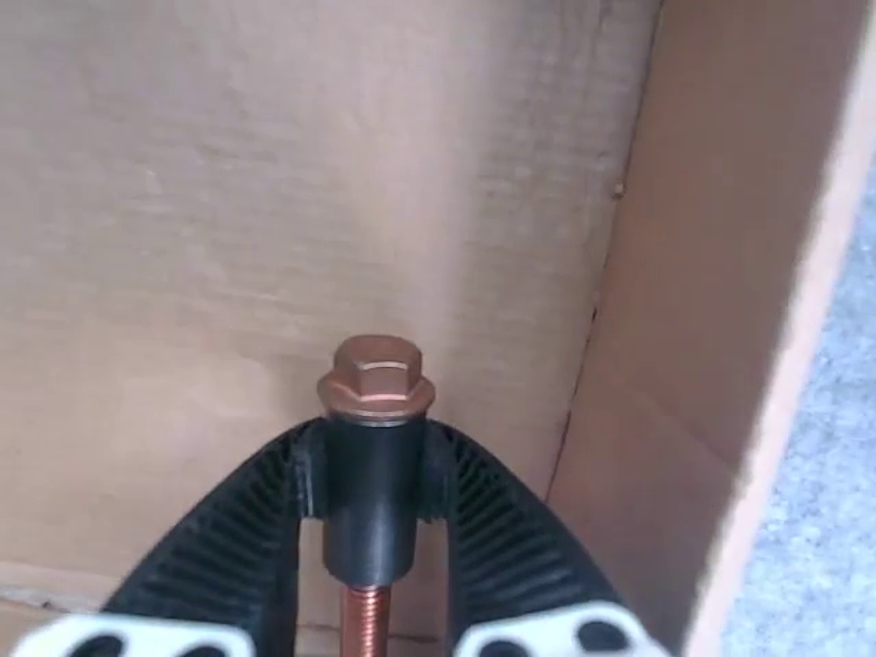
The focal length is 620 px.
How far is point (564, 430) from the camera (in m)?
0.15
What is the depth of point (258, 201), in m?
0.14
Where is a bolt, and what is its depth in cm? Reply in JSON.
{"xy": [377, 377], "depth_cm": 10.9}
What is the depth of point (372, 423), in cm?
10.9
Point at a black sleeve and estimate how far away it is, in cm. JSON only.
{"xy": [370, 509], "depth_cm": 11.5}
